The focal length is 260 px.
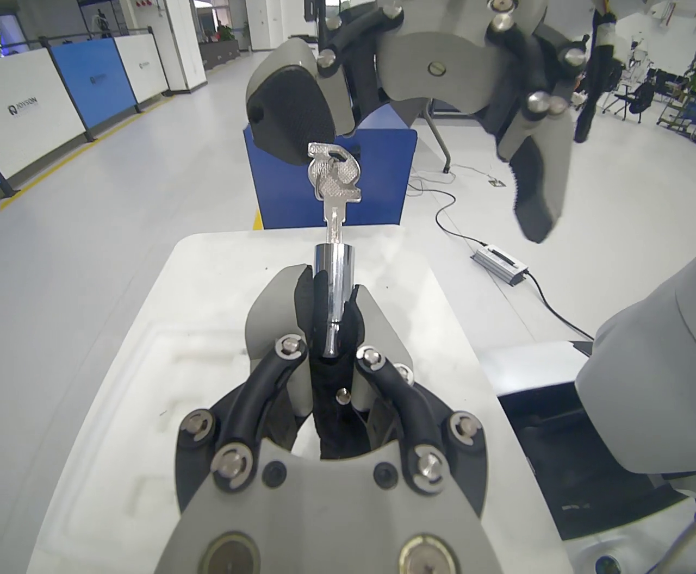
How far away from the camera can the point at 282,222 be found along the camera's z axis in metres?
0.741

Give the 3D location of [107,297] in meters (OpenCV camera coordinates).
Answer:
(-1.171, 0.029, 1.297)

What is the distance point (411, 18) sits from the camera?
0.327ft

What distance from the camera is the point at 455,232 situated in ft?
5.716

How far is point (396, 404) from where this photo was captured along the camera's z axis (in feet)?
0.239

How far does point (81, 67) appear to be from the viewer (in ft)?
9.255

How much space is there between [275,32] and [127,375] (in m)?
7.952

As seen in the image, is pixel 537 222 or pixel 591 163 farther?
pixel 591 163

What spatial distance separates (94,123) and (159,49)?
2381 mm

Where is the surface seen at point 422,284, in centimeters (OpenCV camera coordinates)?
(18.7, -1.6, 54.5)

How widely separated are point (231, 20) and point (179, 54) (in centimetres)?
219.1

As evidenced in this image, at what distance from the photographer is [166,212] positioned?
1874 mm

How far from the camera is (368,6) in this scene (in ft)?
0.331

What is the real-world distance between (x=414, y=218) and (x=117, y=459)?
1.933 m

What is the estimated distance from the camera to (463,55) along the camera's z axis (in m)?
0.102

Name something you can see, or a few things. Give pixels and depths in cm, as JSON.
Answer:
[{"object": "white foam tray", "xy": [185, 381], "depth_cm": 36.3}, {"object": "key", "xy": [336, 182], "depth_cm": 12.6}, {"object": "shiny lock", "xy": [332, 278], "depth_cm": 11.3}]

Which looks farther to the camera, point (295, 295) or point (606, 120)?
point (606, 120)

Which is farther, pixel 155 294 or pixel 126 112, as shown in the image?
pixel 126 112
